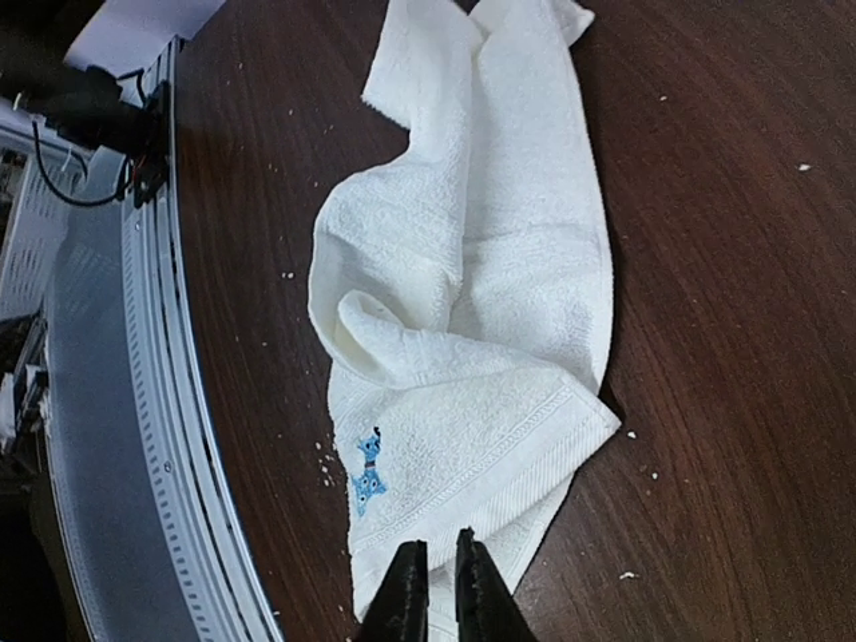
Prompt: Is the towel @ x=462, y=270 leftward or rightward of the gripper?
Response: Confirmed: right.

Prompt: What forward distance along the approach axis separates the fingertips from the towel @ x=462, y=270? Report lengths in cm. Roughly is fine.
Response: Estimated 16 cm.

